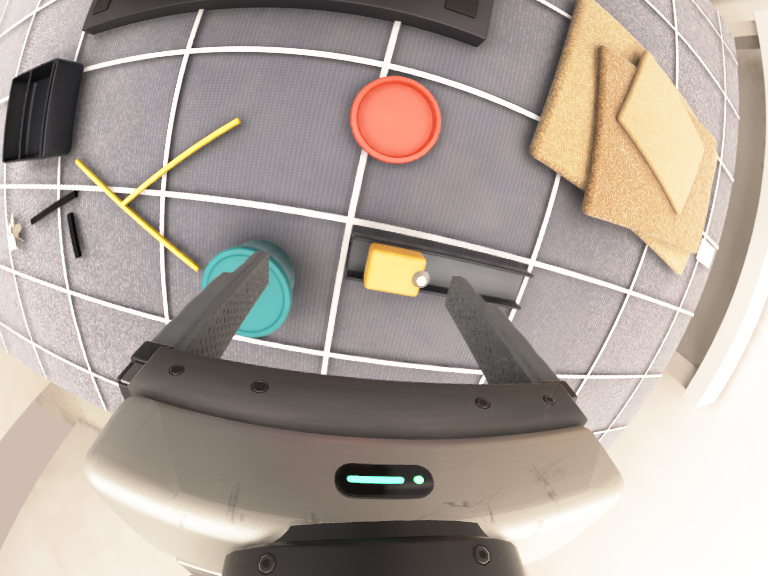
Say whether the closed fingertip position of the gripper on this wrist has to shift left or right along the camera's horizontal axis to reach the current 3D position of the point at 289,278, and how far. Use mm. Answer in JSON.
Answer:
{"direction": "left", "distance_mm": 69}

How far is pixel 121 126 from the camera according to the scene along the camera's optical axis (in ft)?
0.672

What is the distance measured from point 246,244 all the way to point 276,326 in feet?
0.262

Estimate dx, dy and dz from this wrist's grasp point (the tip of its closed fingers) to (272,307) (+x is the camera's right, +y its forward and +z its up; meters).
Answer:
(-0.079, 0.039, -0.023)

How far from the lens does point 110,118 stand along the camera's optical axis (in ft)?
0.648

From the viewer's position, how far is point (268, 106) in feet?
0.742

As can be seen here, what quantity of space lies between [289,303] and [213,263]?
0.075 metres

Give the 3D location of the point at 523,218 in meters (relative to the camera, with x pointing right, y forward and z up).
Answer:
(0.147, 0.289, 0.073)

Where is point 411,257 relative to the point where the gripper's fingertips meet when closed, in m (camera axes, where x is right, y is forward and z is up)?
(0.039, 0.040, 0.019)

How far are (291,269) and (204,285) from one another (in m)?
0.084

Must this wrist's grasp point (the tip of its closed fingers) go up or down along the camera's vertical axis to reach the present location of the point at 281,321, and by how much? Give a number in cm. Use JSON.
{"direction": "down", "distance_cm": 3.5}

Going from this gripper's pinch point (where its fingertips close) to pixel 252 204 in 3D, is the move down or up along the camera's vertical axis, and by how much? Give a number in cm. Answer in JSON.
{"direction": "up", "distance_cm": 7.2}

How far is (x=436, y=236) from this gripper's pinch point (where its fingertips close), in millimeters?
110

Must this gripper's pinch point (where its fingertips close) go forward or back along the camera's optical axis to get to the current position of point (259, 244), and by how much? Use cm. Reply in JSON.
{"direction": "forward", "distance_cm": 4.9}

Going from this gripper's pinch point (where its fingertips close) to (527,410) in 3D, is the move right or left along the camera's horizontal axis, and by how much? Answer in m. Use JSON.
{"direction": "right", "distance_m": 0.057}

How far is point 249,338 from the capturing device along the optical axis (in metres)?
0.310

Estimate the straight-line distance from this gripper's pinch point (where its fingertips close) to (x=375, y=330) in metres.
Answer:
0.129

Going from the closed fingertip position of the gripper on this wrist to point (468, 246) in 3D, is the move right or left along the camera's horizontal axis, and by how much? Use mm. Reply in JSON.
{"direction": "right", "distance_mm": 101}

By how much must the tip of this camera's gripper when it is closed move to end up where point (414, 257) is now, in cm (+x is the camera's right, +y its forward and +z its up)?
(4.2, 4.1, 1.9)

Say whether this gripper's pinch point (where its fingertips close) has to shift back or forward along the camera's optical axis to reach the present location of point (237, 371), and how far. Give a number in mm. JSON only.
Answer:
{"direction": "back", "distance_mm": 137}
